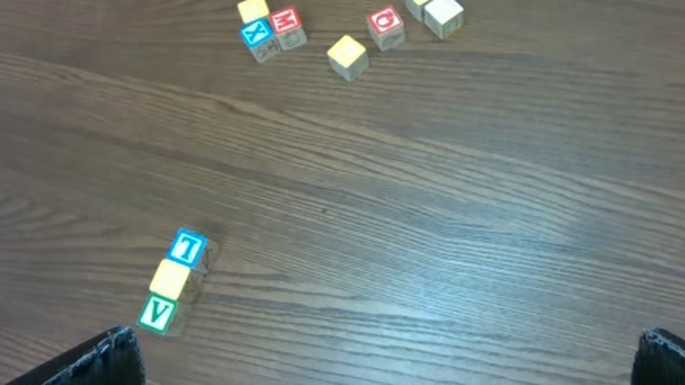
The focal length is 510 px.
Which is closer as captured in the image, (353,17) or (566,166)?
(566,166)

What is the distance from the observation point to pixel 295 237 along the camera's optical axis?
49.6cm

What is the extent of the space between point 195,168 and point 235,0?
21.7 centimetres

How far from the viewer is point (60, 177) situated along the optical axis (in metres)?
0.570

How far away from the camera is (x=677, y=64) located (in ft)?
1.561

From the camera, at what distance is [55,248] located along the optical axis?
21.33 inches

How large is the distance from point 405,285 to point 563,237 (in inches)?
5.87

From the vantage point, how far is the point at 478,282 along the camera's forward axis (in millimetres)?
447

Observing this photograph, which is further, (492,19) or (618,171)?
(492,19)

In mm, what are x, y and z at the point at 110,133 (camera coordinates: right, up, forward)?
(-253, 65, 578)

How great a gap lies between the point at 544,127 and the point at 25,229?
54.1 centimetres

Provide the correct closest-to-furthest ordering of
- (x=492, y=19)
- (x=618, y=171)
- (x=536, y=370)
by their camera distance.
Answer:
(x=536, y=370), (x=618, y=171), (x=492, y=19)

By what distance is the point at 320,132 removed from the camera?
1.731 ft

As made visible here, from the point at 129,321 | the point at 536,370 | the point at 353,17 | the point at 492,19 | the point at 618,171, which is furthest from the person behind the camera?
the point at 353,17

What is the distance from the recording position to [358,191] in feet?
1.635

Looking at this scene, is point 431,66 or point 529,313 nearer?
point 529,313

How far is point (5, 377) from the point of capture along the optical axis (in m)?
0.506

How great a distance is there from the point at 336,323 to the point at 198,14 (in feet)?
1.308

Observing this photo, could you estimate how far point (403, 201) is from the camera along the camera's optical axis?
1.593 ft

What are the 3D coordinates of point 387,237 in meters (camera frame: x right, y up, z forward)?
(0.044, -0.041, 0.478)

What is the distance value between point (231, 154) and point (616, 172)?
0.381 meters

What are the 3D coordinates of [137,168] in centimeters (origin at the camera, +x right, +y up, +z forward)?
(-21.5, 2.6, 55.5)

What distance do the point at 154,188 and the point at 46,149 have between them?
147 mm
